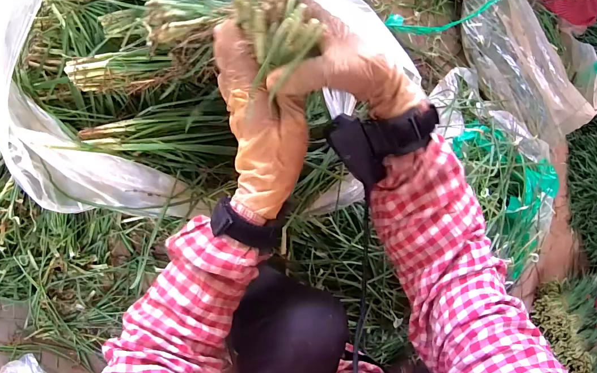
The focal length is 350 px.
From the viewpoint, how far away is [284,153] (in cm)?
28.4

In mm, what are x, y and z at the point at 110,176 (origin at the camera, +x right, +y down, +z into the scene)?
(-241, -6, 408)

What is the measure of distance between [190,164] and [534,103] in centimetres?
105.3

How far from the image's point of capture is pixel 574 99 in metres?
0.856

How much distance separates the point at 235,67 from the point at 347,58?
0.337ft

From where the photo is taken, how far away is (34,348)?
0.570 metres

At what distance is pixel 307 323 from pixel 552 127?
115.2 cm

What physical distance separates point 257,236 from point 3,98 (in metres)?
0.307

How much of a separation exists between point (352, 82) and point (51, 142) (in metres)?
0.351

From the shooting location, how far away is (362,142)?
31.7 centimetres

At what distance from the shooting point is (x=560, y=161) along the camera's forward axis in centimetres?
129.5

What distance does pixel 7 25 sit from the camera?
242mm

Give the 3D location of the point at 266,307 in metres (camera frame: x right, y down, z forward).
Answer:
(-0.030, 0.125, 0.344)

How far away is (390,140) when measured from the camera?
0.307 metres

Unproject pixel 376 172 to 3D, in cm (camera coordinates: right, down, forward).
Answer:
(7.5, -1.2, 33.5)

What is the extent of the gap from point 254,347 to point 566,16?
162.1 cm

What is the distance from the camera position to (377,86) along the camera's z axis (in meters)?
0.275

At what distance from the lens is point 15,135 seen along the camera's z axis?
0.307 metres
